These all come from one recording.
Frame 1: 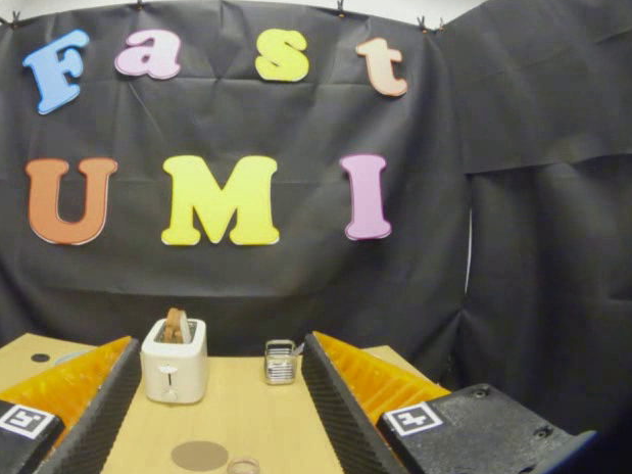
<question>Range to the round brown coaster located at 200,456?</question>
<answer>16.8 inches</answer>
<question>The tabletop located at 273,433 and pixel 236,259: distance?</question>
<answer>22.2 inches</answer>
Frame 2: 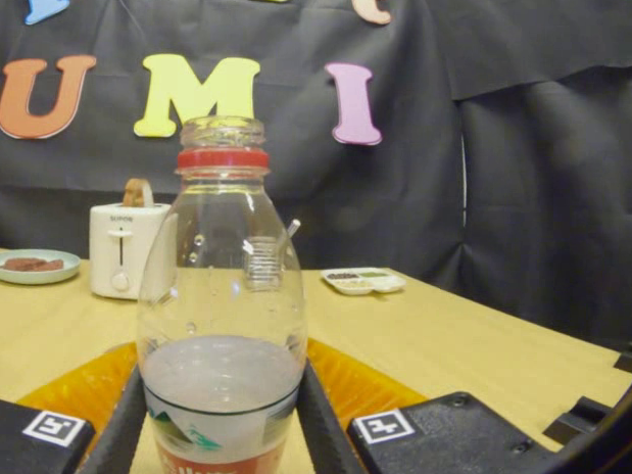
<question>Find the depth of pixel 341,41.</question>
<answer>36.2 inches</answer>
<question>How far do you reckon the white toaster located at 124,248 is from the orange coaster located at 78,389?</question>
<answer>15.3 inches</answer>
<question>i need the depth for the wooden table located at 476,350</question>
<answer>14.0 inches</answer>
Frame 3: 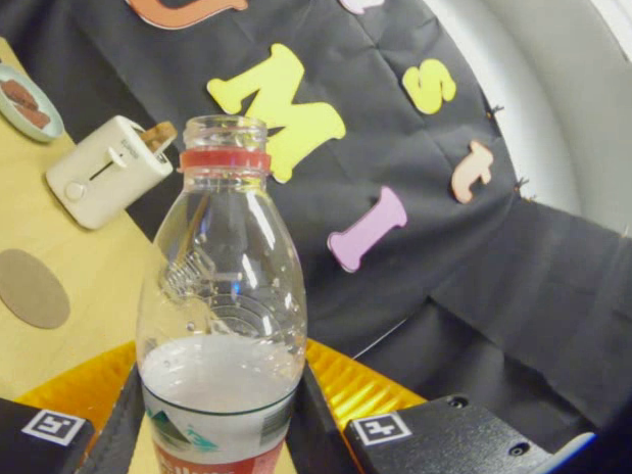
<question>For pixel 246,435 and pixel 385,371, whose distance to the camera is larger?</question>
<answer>pixel 385,371</answer>
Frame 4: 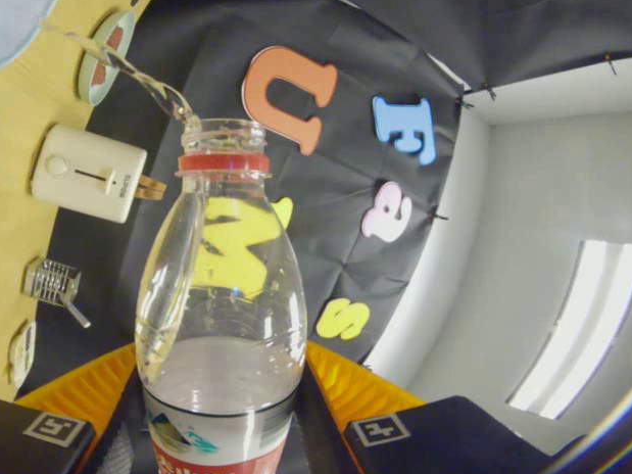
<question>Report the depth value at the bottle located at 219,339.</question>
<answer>3.6 inches</answer>
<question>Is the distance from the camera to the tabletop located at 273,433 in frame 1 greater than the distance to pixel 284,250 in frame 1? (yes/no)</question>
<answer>no</answer>
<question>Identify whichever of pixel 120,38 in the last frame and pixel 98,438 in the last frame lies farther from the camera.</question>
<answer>pixel 120,38 in the last frame</answer>
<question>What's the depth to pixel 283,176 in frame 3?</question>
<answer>33.9 inches</answer>
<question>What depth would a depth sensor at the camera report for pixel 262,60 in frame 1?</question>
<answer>37.9 inches</answer>
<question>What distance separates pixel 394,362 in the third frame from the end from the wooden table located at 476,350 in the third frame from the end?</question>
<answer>4.6 inches</answer>
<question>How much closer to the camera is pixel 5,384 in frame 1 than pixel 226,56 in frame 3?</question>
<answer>11.2 inches</answer>
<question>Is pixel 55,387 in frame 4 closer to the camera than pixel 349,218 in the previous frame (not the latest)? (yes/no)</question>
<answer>yes</answer>
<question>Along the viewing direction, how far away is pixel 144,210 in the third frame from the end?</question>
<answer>16.7 inches</answer>
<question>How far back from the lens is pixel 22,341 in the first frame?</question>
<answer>26.1 inches</answer>
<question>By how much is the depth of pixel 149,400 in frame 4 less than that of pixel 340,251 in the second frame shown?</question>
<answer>33.2 inches</answer>
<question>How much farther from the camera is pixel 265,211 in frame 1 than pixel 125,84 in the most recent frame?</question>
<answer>13.3 inches</answer>
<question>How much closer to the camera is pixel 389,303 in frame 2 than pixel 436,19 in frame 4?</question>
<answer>13.0 inches</answer>
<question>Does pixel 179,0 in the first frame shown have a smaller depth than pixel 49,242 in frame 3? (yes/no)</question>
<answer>no</answer>
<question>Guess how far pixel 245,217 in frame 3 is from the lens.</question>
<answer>3.9 inches</answer>
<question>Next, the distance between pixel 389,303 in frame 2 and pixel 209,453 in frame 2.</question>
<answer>18.6 inches</answer>
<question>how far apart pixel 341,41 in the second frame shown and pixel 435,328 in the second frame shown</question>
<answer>38.9 inches</answer>
